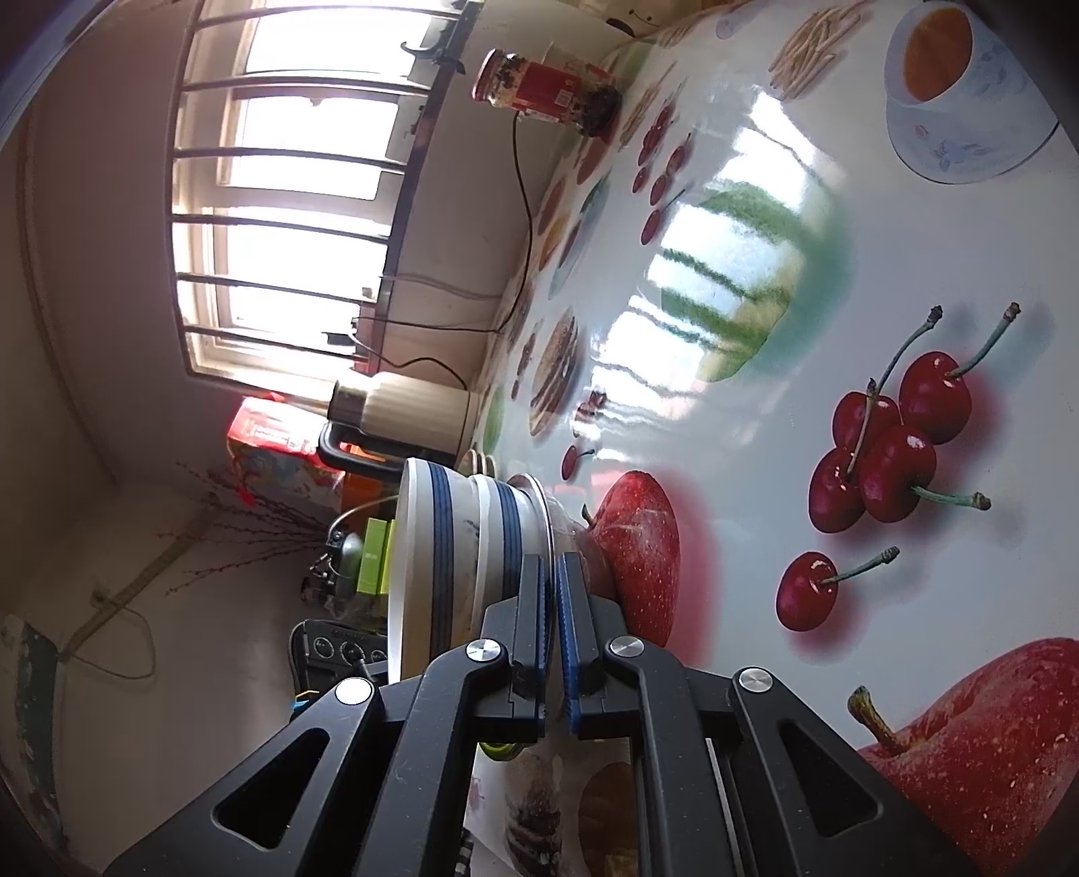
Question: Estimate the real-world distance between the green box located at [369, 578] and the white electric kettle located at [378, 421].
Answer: 313 millimeters

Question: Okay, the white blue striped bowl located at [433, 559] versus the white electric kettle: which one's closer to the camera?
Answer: The white blue striped bowl

